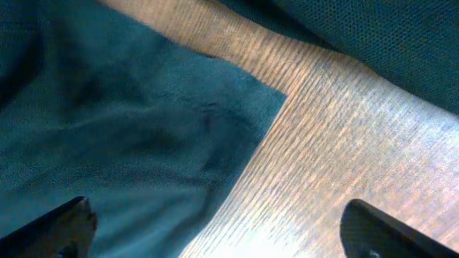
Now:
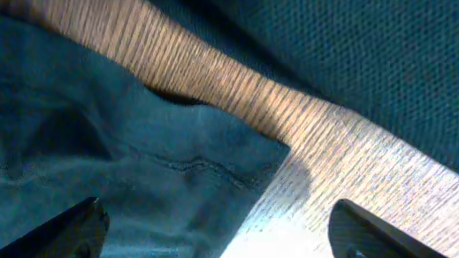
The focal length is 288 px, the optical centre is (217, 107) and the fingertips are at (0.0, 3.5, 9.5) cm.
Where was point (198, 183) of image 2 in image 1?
[213, 126]
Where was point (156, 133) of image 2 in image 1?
[184, 79]
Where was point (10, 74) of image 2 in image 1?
[70, 35]
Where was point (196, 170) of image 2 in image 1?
[212, 115]
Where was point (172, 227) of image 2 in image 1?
[190, 168]
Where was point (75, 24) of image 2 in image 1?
out of view
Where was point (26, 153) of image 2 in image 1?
[80, 102]
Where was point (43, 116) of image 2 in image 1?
[94, 69]
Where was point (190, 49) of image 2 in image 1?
[210, 17]
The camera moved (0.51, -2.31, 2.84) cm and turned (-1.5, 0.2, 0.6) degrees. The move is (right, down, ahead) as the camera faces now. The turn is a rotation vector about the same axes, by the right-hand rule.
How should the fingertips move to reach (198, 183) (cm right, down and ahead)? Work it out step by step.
In image 1: (213, 126)
Lens distortion: small
Corrected for the turn = (213, 126) rotated by (1.5, -0.2, -0.6) degrees = (212, 118)
Disparity in y = 118 − 183 = -65 px
Pixels from centre = 118 − 107 = 11 px
Depth = (focal length × move down − pixels from centre × move ahead) ÷ disparity = (288 × (-2.31) − 11 × 2.84) ÷ (-65) = (-665.28 − 31.24) ÷ (-65) = -696.52 ÷ (-65) = 10.7 cm
Right of the camera = (x − centre x) × depth ÷ focal length = (198 − 217) × 10.7 ÷ 288 = -0.7 cm
Down from the camera = (y − centre y) × depth ÷ focal length = (183 − 107) × 10.7 ÷ 288 = 2.8 cm
From the fingertips = (right, down, depth) − fingertips = (-0.7, 2.8, 10.7) − (0.0, 3.5, 9.5) = (-0.7, -0.7, 1.2) cm
Between the fingers? maybe
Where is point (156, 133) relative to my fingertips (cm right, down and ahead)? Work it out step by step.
In image 1: (184, 79)
Lens distortion: small
Corrected for the turn = (184, 79) rotated by (1.5, -0.2, -0.6) degrees = (183, 72)
Disparity in y = 72 − 133 = -61 px
Pixels from centre = 72 − 107 = -35 px
Depth = (focal length × move down − pixels from centre × move ahead) ÷ disparity = (288 × (-2.31) − (-35) × 2.84) ÷ (-61) = (-665.28 − (-99.4)) ÷ (-61) = -565.88 ÷ (-61) = 9.3 cm
Right of the camera = (x − centre x) × depth ÷ focal length = (156 − 217) × 9.3 ÷ 288 = -2.0 cm
Down from the camera = (y − centre y) × depth ÷ focal length = (133 − 107) × 9.3 ÷ 288 = 0.8 cm
From the fingertips = (right, down, depth) − fingertips = (-2.0, 0.8, 9.3) − (0.0, 3.5, 9.5) = (-2.0, -2.7, -0.2) cm
Between the fingers? no
